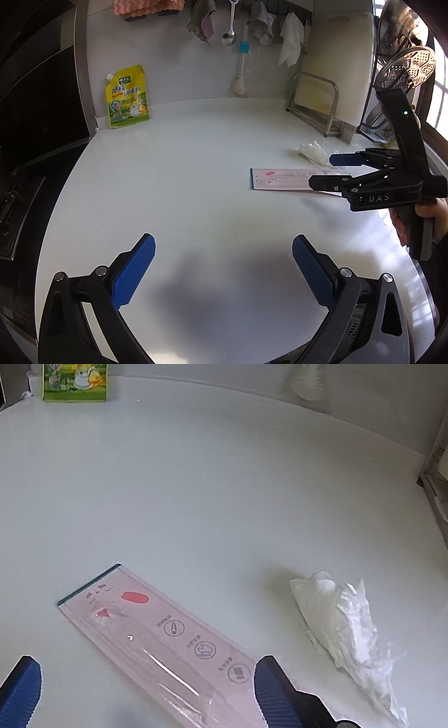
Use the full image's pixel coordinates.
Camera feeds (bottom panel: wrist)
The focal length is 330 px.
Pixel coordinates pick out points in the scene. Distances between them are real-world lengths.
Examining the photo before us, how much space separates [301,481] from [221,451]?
9.4 cm

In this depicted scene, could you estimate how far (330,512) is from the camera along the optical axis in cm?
30.4

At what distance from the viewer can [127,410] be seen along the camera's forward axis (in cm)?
42.8

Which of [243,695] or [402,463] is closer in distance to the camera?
[243,695]

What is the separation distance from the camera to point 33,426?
1.239 feet

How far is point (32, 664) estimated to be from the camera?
9.1cm

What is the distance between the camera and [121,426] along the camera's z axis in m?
0.39

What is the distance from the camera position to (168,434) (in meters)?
0.38

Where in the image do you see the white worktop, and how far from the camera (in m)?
(146, 486), 0.288 m

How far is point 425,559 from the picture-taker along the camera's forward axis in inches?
11.18

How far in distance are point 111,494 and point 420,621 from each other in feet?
0.92

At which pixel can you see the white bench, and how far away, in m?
(92, 498), 0.266 m

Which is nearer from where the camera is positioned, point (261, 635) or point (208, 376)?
point (261, 635)

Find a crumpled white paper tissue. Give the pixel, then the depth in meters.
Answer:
(346, 639), 0.166 meters

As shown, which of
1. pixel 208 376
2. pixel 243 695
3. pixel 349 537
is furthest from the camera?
pixel 208 376

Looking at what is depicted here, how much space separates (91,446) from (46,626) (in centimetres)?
23.9

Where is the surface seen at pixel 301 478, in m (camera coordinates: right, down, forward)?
(0.086, -0.072, 0.343)

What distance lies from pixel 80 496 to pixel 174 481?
88mm

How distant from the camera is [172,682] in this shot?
0.16m

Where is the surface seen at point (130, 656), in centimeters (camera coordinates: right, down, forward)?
(-5.0, 6.1, 16.7)
